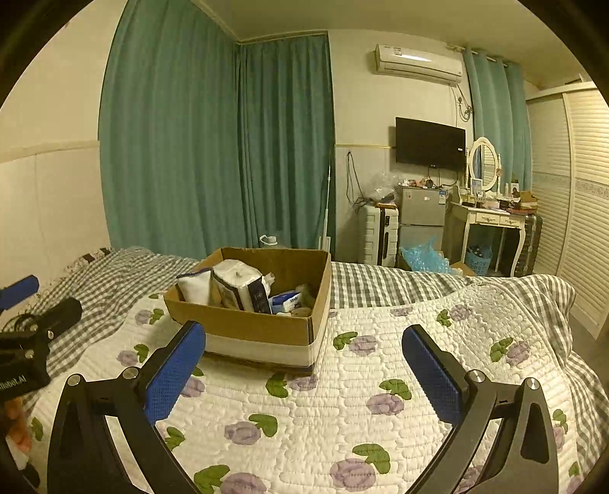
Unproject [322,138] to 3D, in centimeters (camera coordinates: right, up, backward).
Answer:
(16.7, 99.9, -202.6)

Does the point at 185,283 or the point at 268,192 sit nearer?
the point at 185,283

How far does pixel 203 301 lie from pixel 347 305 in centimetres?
25.6

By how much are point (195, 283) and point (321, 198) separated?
194.2 cm

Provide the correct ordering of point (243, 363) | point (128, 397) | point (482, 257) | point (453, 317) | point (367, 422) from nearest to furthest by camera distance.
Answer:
point (128, 397)
point (367, 422)
point (243, 363)
point (453, 317)
point (482, 257)

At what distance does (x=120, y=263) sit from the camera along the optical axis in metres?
0.556

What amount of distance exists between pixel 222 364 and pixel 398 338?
0.904 ft

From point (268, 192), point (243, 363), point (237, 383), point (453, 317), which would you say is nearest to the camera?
point (237, 383)

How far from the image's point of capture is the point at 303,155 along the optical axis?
6.830 feet

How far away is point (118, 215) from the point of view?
2.716ft

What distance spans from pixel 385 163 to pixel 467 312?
1.844 metres

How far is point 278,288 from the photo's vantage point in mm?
444

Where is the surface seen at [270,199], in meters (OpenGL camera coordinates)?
(-0.320, 0.457, -2.226)

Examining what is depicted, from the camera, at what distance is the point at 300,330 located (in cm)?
25.0

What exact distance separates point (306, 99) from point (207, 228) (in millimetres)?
1467

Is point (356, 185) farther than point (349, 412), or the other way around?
point (356, 185)

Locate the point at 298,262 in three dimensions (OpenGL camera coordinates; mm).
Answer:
(-11, -27, -417)

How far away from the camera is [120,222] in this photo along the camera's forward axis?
846 mm

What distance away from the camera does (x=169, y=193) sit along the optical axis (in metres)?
1.194

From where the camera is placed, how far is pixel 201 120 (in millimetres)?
1409

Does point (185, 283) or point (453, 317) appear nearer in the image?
point (185, 283)

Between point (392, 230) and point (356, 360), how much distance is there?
4.993 feet

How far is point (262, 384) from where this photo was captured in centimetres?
27.6
